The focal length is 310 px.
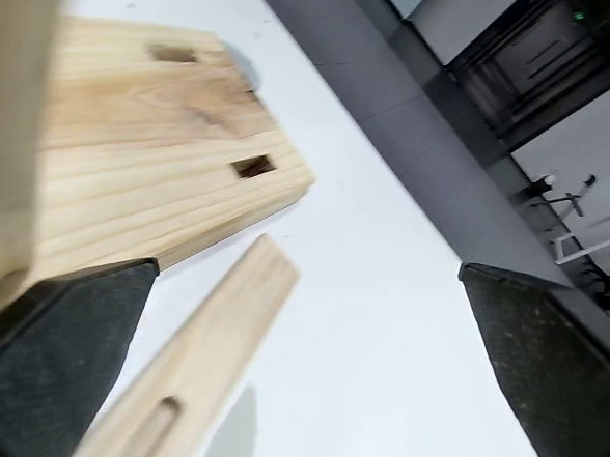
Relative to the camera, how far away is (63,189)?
13.0 centimetres

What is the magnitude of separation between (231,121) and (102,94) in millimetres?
72

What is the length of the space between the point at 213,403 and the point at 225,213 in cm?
9.3

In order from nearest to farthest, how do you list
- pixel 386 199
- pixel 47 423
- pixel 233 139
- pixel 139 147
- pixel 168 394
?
pixel 47 423, pixel 168 394, pixel 139 147, pixel 233 139, pixel 386 199

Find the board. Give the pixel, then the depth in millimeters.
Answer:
[137,158], 157 millimeters

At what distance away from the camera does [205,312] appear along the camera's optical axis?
0.141 m

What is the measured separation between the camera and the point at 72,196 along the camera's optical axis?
13.1cm

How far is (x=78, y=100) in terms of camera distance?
15.4 cm

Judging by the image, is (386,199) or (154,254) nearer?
(154,254)

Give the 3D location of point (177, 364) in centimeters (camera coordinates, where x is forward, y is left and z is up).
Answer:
(12.3, 5.0, -5.4)

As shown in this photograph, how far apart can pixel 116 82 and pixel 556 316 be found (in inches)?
8.20

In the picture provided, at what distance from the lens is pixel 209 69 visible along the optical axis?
22.3cm

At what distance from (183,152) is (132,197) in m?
0.041

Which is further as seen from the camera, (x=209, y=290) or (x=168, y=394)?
(x=209, y=290)

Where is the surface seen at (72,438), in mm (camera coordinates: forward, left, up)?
(63, 48, -44)

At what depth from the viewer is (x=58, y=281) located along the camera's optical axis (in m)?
0.065

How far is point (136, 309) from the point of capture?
0.086 meters

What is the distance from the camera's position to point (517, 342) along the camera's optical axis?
7.0cm
